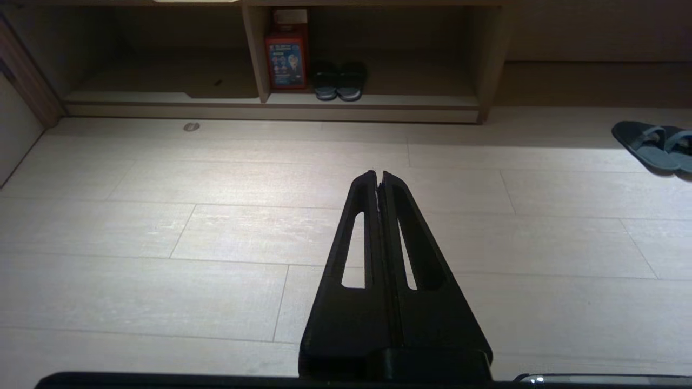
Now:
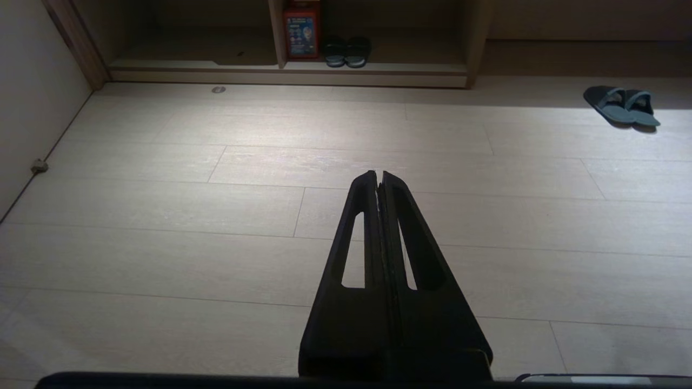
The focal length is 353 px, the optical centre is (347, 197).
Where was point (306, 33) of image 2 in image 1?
[292, 61]
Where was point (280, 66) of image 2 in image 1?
[262, 99]
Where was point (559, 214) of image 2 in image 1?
[603, 301]
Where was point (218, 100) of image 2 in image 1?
[190, 141]
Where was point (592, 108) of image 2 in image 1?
[625, 149]
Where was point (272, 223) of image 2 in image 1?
[247, 320]
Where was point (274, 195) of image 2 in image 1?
[251, 277]
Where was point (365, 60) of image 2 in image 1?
[361, 92]
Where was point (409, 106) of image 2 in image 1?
[412, 147]
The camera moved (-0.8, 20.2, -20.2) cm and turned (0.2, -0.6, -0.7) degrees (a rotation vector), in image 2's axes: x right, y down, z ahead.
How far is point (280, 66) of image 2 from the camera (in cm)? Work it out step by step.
In image 1: (262, 99)
Lens distortion: small
Without the rotation = (262, 99) rotated by (-0.2, 0.6, 0.7) degrees = (267, 100)
Disparity in y = 100 − 66 = 34 px
Pixels from centre = 100 − 197 = -97 px
Depth = (focal length × move down − pixels from centre × move ahead) / disparity = (353 × 20.2 − (-97) × (-20.2)) / 34 = (7130.6 − 1959.4) / 34 = 5171.2 / 34 = 152.1 cm
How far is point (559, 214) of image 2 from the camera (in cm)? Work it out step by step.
In image 1: (603, 301)
Lens distortion: small
Without the rotation = (603, 301) rotated by (-0.2, 0.6, 0.7) degrees = (608, 306)
Disparity in y = 306 − 214 = 92 px
Pixels from centre = 306 − 197 = 109 px
Depth = (focal length × move down − pixels from centre × move ahead) / disparity = (353 × 20.2 − 109 × (-20.2)) / 92 = (7130.6 − (-2201.8)) / 92 = 9332.4 / 92 = 101.4 cm
